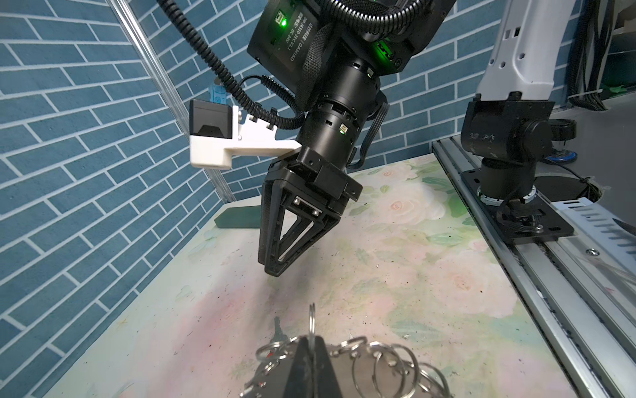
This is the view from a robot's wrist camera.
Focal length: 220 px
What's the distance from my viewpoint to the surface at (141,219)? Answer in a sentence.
The depth of the surface at (141,219) is 58 centimetres.

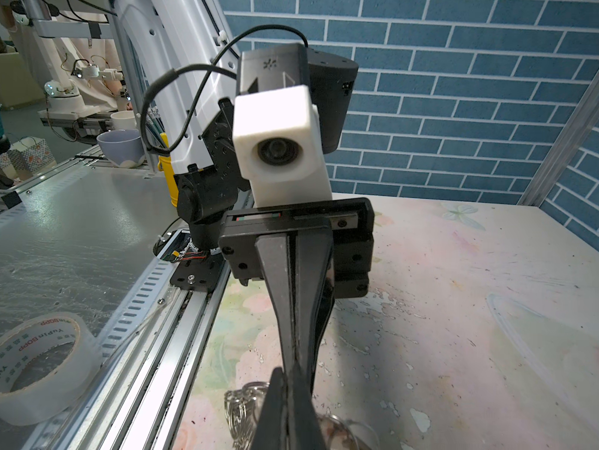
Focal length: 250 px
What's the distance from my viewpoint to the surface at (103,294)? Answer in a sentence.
The depth of the surface at (103,294) is 36 centimetres.

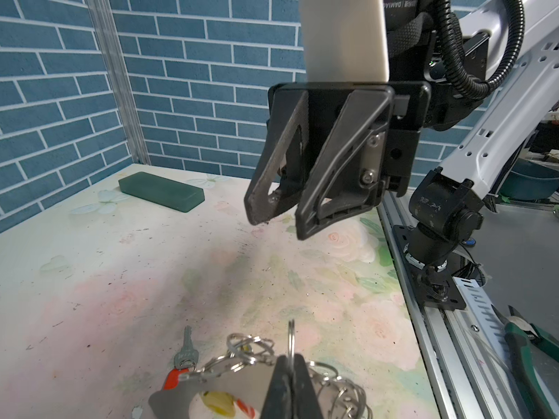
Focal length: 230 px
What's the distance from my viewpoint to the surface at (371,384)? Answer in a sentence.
The depth of the surface at (371,384) is 25 centimetres.

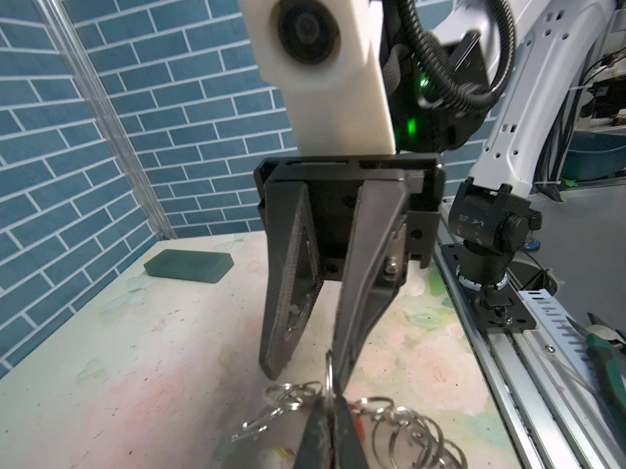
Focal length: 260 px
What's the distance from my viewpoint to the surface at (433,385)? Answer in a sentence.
The depth of the surface at (433,385) is 29 centimetres.

